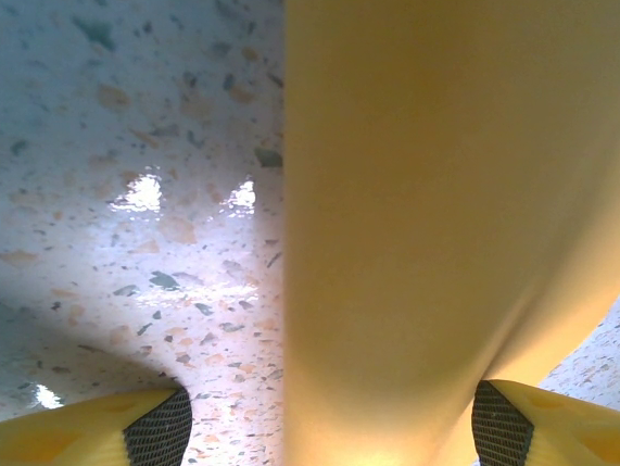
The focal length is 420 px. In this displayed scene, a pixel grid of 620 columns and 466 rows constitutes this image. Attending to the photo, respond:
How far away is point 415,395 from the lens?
0.310 ft

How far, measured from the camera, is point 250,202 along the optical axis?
0.199 feet

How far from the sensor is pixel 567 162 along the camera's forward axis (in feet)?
0.219

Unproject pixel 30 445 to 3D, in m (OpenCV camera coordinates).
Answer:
(-0.045, 0.034, 0.067)

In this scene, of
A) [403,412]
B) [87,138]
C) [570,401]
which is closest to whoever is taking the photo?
[87,138]

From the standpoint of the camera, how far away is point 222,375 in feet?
0.287

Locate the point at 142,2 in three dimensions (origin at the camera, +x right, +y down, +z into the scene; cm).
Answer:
(-1.6, -2.2, 4.2)

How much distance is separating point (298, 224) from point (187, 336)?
0.031 meters

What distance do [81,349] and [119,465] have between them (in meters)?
0.020

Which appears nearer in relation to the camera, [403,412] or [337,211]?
[337,211]

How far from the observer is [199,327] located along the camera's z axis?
76mm

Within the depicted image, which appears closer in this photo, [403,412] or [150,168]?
[150,168]

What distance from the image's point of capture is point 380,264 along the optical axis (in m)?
0.069

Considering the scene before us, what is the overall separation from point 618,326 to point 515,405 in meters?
0.073

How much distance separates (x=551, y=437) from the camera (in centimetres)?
6.3

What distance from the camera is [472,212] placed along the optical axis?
67mm

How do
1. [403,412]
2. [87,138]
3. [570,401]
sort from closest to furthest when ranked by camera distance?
[87,138] → [570,401] → [403,412]

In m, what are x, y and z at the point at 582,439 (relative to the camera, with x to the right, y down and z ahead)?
(0.043, 0.032, 0.064)

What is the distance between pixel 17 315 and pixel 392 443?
91 millimetres

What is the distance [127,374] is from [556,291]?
9.2cm

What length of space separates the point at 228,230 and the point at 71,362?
0.128 ft

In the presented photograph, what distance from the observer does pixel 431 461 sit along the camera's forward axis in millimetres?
131
